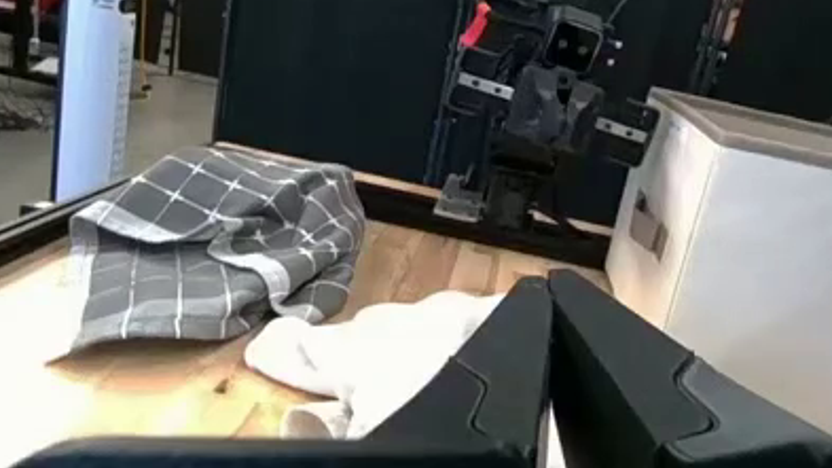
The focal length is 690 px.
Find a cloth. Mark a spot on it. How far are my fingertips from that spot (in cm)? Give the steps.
Where the fingertips would meet: pixel (560, 306), depth ≈ 11.0 cm
Cloth: pixel (221, 242), depth ≈ 52.1 cm
Ahead = object depth - fingertip depth = 52.1 - 11.0 = 41.1 cm
Right of the fingertips ≈ -22.0 cm
Down from the fingertips ≈ 2.4 cm
Distance = sqrt(ahead^2 + right^2 + down^2) = sqrt(41.1^2 + (-22.0)^2 + 2.4^2) = 46.7 cm
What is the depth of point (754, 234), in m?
0.47
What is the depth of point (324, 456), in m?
0.03
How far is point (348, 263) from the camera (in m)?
0.60
